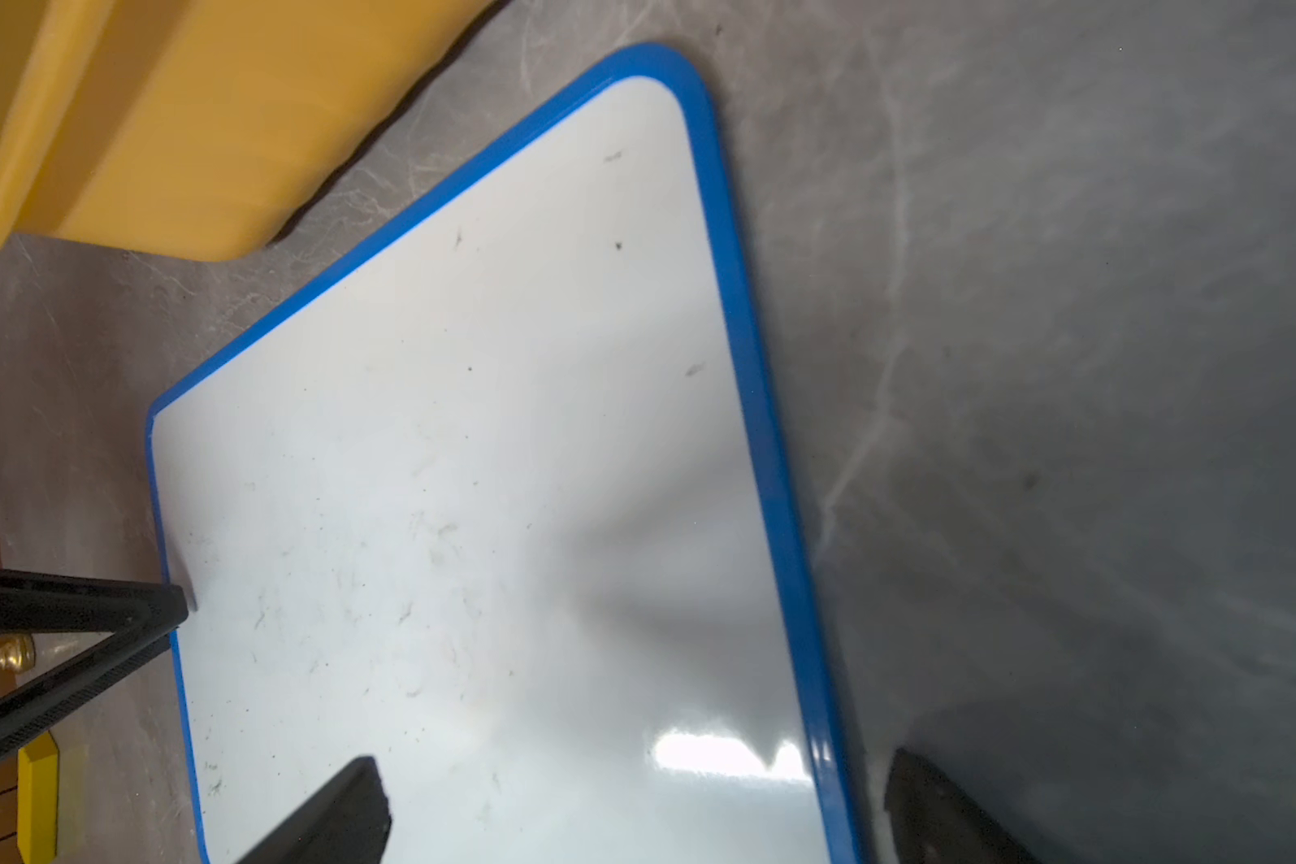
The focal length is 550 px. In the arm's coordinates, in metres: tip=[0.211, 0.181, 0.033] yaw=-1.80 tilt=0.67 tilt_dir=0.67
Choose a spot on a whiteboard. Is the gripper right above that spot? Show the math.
Whiteboard: pixel (478, 533)
Spot straight below the gripper: (711, 722)
Error right in the image ~ -0.071 m
Error up in the image ~ 0.033 m
Image right, in the arm's axes = (cos(yaw), sin(yaw)) = (cos(-1.80), sin(-1.80)) = (-0.227, -0.974)
Image up, in the arm's axes = (-sin(yaw), cos(yaw)) = (0.974, -0.227)
Move = error right * image right + error up * image up = -0.071 * (-0.227, -0.974) + 0.033 * (0.974, -0.227) = (0.048, 0.062) m
New position = tip + move = (0.211, 0.181) + (0.048, 0.062) = (0.259, 0.243) m
Distance to move = sqrt(0.048**2 + 0.062**2) = 0.078 m
Lined up (within 0.02 m)? 0.078 >= 0.02, so no
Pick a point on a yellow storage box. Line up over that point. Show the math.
Yellow storage box: pixel (132, 123)
Spot straight below the gripper: (711, 722)
Error right in the image ~ -0.128 m
Error up in the image ~ 0.126 m
Image right, in the arm's axes = (cos(yaw), sin(yaw)) = (cos(-1.80), sin(-1.80)) = (-0.227, -0.974)
Image up, in the arm's axes = (-sin(yaw), cos(yaw)) = (0.974, -0.227)
Move = error right * image right + error up * image up = -0.128 * (-0.227, -0.974) + 0.126 * (0.974, -0.227) = (0.152, 0.096) m
New position = tip + move = (0.211, 0.181) + (0.152, 0.096) = (0.363, 0.277) m
Distance to move = sqrt(0.152**2 + 0.096**2) = 0.180 m
Lined up before moving (within 0.02 m)? 0.180 >= 0.02, so no
